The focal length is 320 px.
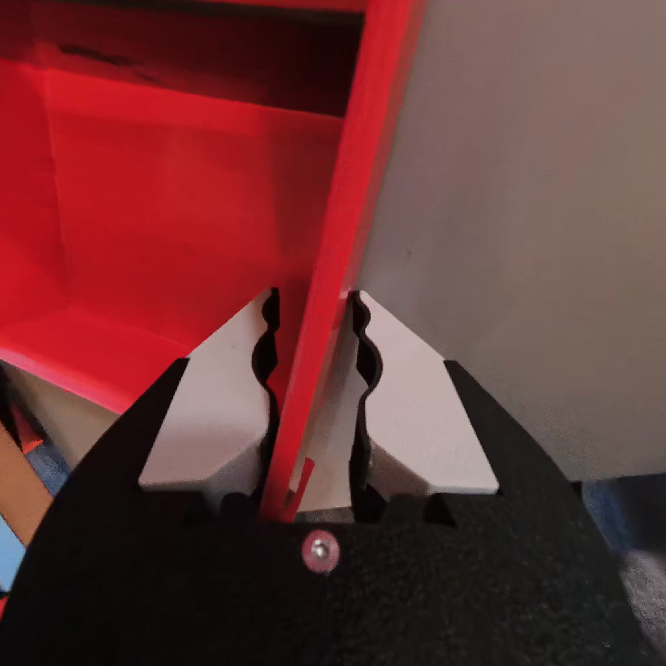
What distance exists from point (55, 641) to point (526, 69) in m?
0.178

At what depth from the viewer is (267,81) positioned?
117mm

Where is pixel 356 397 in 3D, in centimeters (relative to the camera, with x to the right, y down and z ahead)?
(1.2, 3.5, 17.5)

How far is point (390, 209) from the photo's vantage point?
0.138 m

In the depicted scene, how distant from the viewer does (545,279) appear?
0.432 ft

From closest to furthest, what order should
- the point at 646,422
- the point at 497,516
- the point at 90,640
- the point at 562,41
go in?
the point at 90,640, the point at 497,516, the point at 562,41, the point at 646,422

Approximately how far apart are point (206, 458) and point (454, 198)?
126mm

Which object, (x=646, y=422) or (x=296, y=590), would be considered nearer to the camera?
(x=296, y=590)

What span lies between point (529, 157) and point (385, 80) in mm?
88

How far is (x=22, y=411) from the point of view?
28.2 cm

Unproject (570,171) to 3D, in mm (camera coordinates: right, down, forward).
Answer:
(83, -57, 118)

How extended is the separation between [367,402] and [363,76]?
68mm

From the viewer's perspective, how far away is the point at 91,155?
0.169 metres

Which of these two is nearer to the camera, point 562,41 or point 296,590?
point 296,590

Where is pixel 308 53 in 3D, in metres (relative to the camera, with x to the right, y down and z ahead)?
(-0.008, -0.081, 0.092)

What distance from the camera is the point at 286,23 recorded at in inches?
3.12

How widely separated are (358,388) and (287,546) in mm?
124

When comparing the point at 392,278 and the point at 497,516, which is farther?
the point at 392,278

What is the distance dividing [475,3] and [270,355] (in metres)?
0.137

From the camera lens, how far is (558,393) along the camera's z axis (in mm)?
144

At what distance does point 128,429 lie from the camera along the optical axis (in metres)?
0.071

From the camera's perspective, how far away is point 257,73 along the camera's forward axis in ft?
0.367

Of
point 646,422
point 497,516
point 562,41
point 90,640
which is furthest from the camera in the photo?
point 646,422
